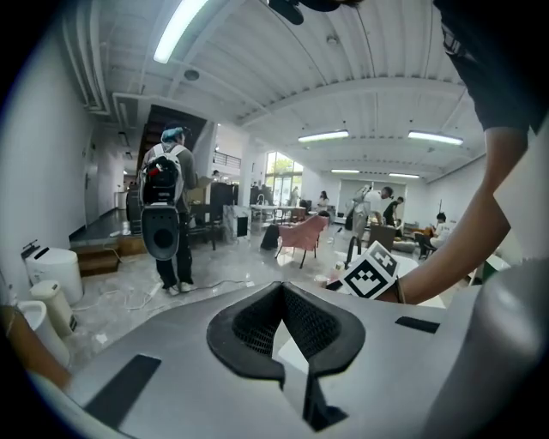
Is the point at (324,102) at a shallower depth than the point at (332,158)? Write 1 for yes and 0 for no.

1

Is the point at (170,278) at a shallower depth than the point at (200,162)? Write 1 for yes and 0 for no.

1

Is the point at (267,135) at a shallower depth than the point at (336,105)? Write 1 for yes and 0 for no.

0

